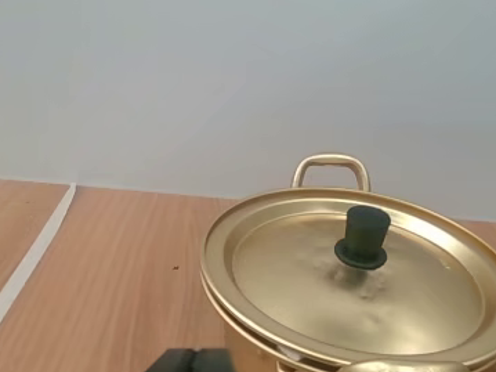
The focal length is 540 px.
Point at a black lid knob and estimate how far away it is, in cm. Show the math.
Location: (361, 250)
Edges: (359, 267), (365, 206)
Size in pixels = √((365 - 359)² + (267 - 206)²) = 61 px
Physical size ≈ 3.1 cm
Depth = focal length × physical size / size in pixels = 540 × 3.1 / 61 = 27.4 cm
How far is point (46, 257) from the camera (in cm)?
39.2
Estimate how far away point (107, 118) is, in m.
0.464
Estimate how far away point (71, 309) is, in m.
0.347
